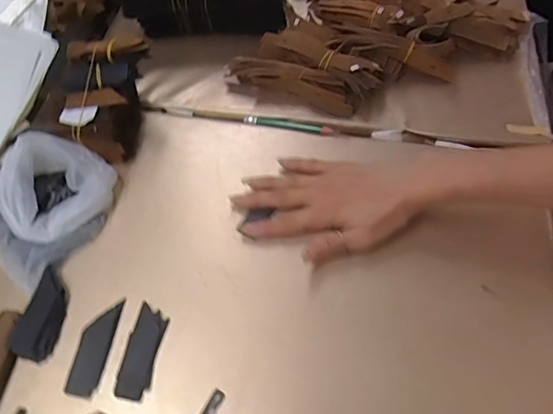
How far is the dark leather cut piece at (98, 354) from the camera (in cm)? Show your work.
Opposite edges: (116, 303), (84, 398)
Actual span ~ 8.6 cm
Span in pixels = sqrt((116 - 84)**2 + (398 - 303)**2) = 100 px
Focal length ~ 490 px
Depth = focal length * actual span / span in pixels = 490 * 8.6 / 100 = 42.1 cm
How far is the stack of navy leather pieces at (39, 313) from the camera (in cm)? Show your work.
Opposite edges: (57, 268), (17, 356)
Actual span ~ 8.6 cm
Span in pixels = sqrt((57 - 17)**2 + (356 - 268)**2) = 97 px
Depth = focal length * actual span / span in pixels = 490 * 8.6 / 97 = 43.4 cm
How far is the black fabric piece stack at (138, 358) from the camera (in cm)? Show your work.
Opposite edges: (154, 311), (127, 400)
Actual span ~ 7.9 cm
Span in pixels = sqrt((154 - 127)**2 + (400 - 311)**2) = 93 px
Depth = focal length * actual span / span in pixels = 490 * 7.9 / 93 = 41.6 cm
